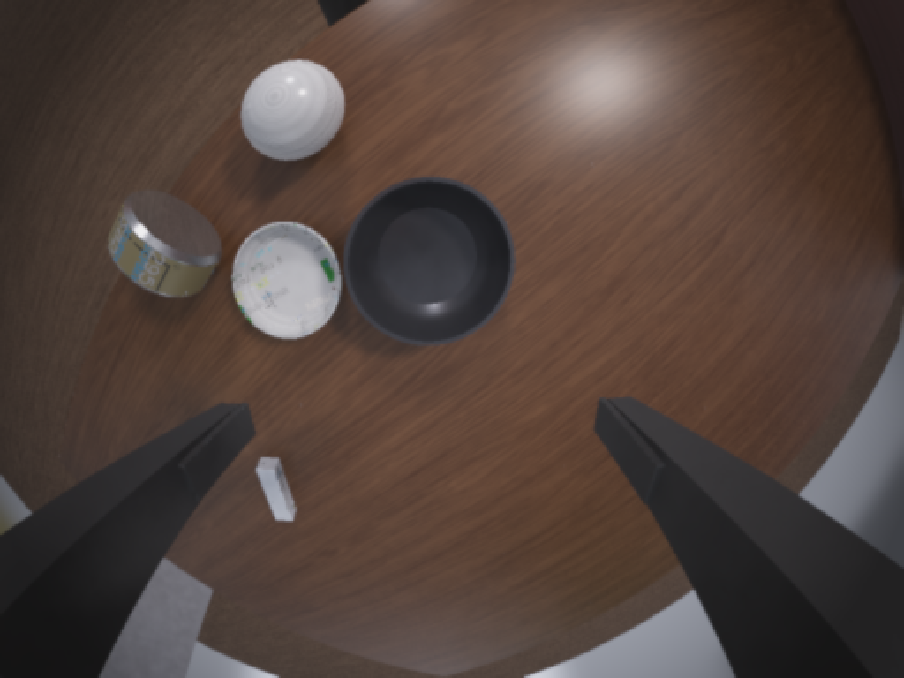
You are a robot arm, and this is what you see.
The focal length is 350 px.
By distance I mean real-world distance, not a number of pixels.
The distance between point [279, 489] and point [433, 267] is 0.251 m.
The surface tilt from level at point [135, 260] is 11 degrees.
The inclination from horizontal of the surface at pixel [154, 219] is 90 degrees.
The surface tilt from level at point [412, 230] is 0 degrees.
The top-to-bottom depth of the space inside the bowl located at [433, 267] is 0.033 m.
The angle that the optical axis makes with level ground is 68 degrees.
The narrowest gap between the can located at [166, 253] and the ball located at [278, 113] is 0.071 m.
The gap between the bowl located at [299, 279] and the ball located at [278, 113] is 0.041 m.
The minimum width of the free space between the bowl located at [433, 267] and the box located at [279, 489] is 0.181 m.
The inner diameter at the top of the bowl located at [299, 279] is 0.079 m.
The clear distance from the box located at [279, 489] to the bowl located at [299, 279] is 0.137 m.
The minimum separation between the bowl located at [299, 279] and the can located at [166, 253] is 0.011 m.
